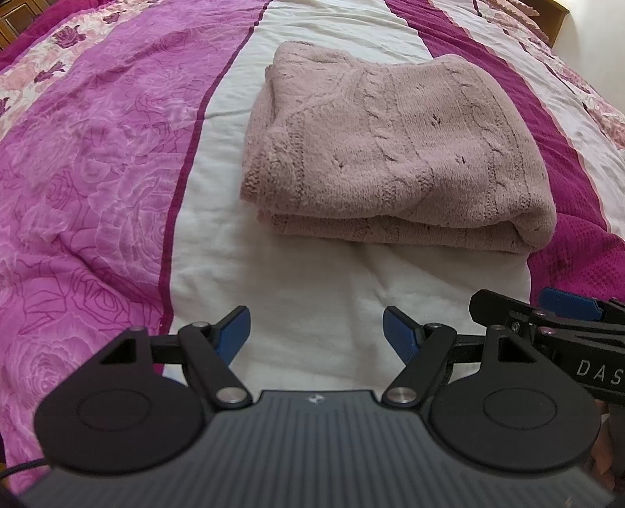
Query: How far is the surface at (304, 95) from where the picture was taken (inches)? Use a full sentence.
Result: The surface at (304, 95) sits 6.5 inches from the camera.
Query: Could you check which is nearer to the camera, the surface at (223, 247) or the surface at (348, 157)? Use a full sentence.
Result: From the camera's viewpoint, the closer of the surface at (223, 247) and the surface at (348, 157) is the surface at (348, 157).
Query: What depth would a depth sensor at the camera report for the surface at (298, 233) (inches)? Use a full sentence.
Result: The camera sees the surface at (298, 233) at a depth of 7.0 inches.
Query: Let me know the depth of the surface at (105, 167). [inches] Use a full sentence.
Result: The z-distance from the camera to the surface at (105, 167) is 8.0 inches.
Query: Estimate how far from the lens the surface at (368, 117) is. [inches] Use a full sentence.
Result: Measured from the camera, the surface at (368, 117) is 7.2 inches away.
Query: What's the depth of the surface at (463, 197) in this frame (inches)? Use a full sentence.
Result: The depth at the surface at (463, 197) is 5.9 inches.
